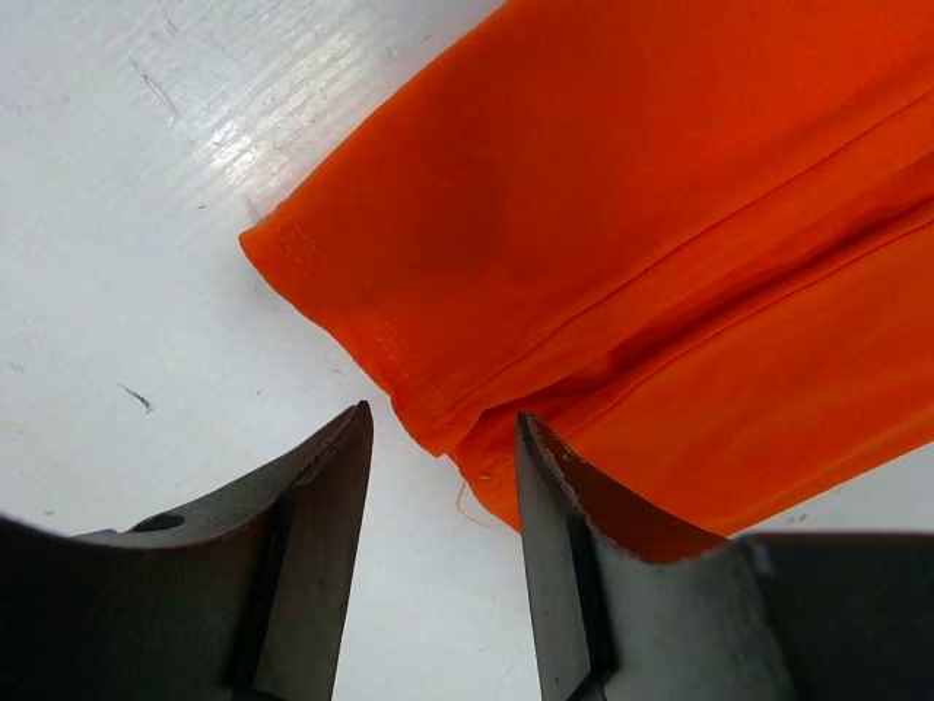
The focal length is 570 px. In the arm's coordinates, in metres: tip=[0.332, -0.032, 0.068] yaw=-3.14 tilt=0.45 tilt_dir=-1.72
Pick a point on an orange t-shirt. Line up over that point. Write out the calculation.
Orange t-shirt: pixel (637, 222)
Where the gripper would land: (439, 357)
Gap right in the image ≈ 0.061 m
Gap up in the image ≈ 0.042 m
Image right, in the arm's axes = (cos(yaw), sin(yaw)) = (cos(-3.14), sin(-3.14)) = (-1.000, -0.002)
Image up, in the arm's axes = (-sin(yaw), cos(yaw)) = (0.002, -1.000)
Move = gap right × image right + gap up × image up = 0.061 × (-1.000, -0.002) + 0.042 × (0.002, -1.000) = (-0.061, -0.042) m
Goal = tip + move = (0.332, -0.032) + (-0.061, -0.042) = (0.271, -0.074) m
Length of the move = √((-0.061)² + (-0.042)²) = 0.074 m
Lined up before moving (within 0.02 m)? 0.074 ≥ 0.02, so no
